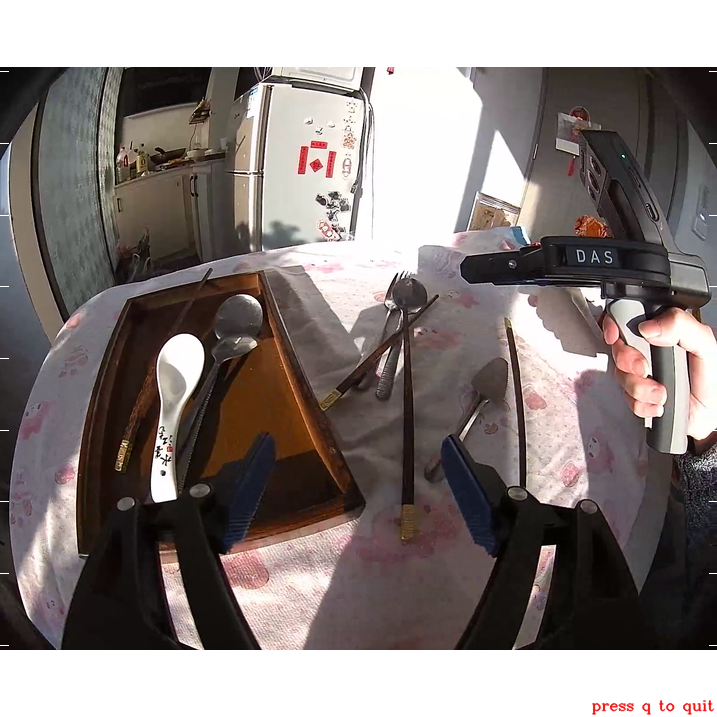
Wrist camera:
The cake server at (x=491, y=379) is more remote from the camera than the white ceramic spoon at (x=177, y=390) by 7.7 cm.
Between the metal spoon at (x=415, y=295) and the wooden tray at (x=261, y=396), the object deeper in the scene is the metal spoon.
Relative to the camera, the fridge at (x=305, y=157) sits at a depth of 67.6 cm.
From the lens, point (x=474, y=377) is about 24.3 cm away.
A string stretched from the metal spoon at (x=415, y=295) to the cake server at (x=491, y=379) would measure 13.8 cm.
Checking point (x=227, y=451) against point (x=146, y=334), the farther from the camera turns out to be point (x=146, y=334).
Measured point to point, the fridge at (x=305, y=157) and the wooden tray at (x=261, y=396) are 83.5 cm apart.
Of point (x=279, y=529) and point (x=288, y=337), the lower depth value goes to point (x=279, y=529).
